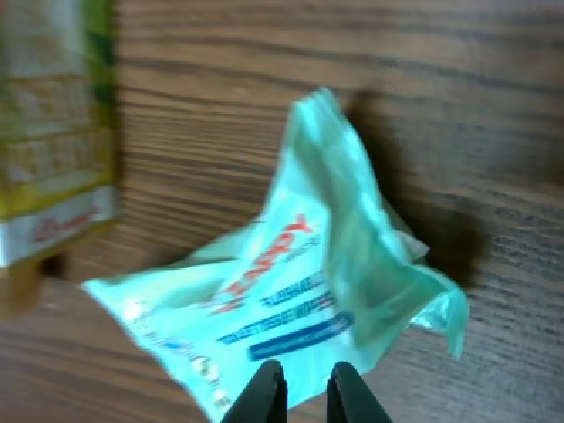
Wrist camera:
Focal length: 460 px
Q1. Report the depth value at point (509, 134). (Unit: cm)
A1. The depth is 11.7cm.

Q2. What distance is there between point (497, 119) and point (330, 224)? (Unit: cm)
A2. I'd say 5.2cm.

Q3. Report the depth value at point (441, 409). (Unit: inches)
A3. Looks like 5.9in.

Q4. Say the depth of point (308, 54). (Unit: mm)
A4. It's 137mm away.

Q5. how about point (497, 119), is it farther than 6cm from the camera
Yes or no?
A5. Yes

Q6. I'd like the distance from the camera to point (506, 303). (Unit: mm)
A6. It's about 129mm away.

